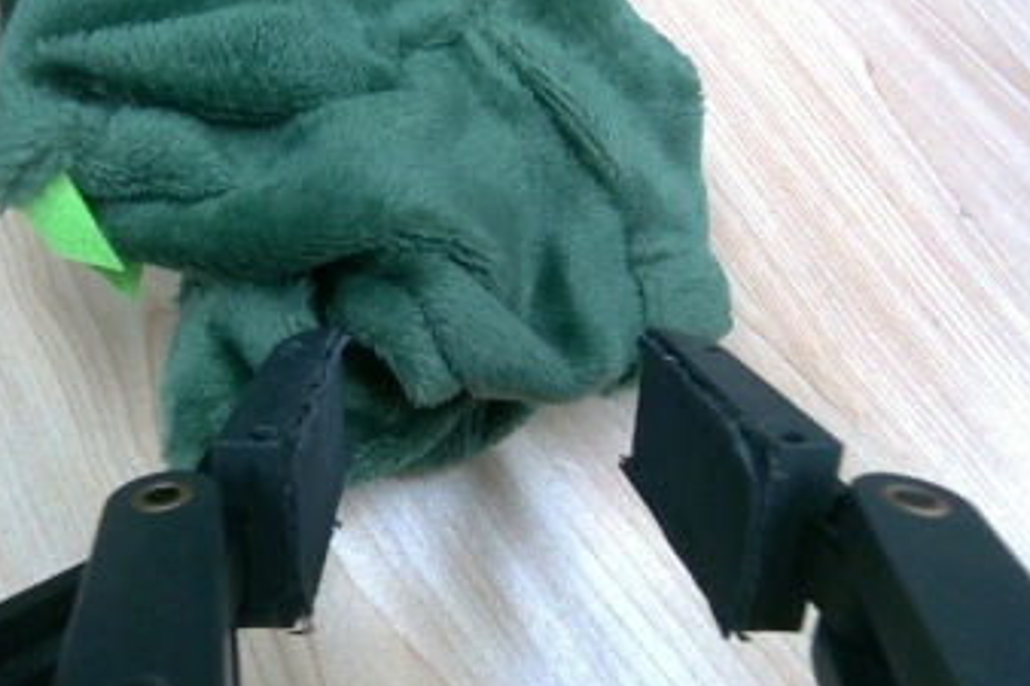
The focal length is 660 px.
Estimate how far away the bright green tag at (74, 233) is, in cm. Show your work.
Physical size ≈ 2.1 cm
Endpoints: (39, 190), (126, 296)
Apparent size = √((126 − 39)² + (296 − 190)²) = 137 px
Depth = focal length × physical size / apparent size = 660 × 2.1 / 137 = 10.1 cm
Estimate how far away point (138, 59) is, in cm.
10.1
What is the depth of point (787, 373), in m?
0.17
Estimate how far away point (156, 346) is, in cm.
14.6
